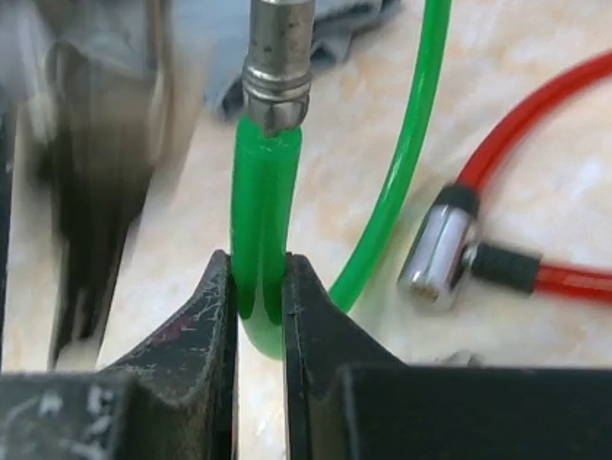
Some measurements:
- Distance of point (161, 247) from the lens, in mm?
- 329 mm
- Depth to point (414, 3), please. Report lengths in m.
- 0.431 m
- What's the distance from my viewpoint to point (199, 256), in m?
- 0.316 m
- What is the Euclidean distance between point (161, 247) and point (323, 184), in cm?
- 10.0 cm
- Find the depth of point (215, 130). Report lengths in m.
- 0.391 m
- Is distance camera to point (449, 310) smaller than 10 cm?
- no
